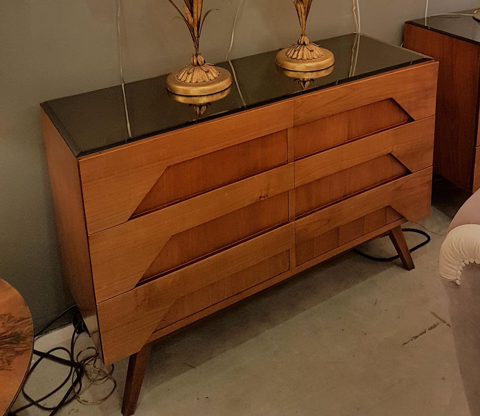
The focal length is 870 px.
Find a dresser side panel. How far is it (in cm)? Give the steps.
Position in the image: (72, 225)
Opposite edges: (43, 111), (99, 351)
Size in the image = √((99 − 43)² + (351 − 111)²) = 246 px
Real size ≈ 72.7 cm
Depth = focal length × real size ÷ size in the image = 870 × 72.7 ÷ 246 = 257.1 cm
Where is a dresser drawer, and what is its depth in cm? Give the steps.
Position in the image: (182, 165)
Opposite edges: (84, 199), (292, 124)
Size in the image = √((292 − 84)² + (199 − 124)²) = 221 px
Real size ≈ 62.5 cm
Depth = focal length × real size ÷ size in the image = 870 × 62.5 ÷ 221 = 246.0 cm
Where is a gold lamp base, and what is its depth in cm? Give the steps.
Position in the image: (199, 84)
Opposite edges: (166, 87), (231, 81)
Size in the image = √((231 − 166)² + (87 − 81)²) = 65 px
Real size ≈ 19.8 cm
Depth = focal length × real size ÷ size in the image = 870 × 19.8 ÷ 65 = 265.0 cm
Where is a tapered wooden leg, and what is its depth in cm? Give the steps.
Position in the image: (401, 247)
Opposite edges: (393, 228), (411, 269)
Size in the image = √((411 − 393)² + (269 − 228)²) = 45 px
Real size ≈ 16.6 cm
Depth = focal length × real size ÷ size in the image = 870 × 16.6 ÷ 45 = 320.9 cm
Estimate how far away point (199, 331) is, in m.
3.029
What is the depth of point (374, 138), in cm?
283.9
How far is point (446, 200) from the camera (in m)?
3.735
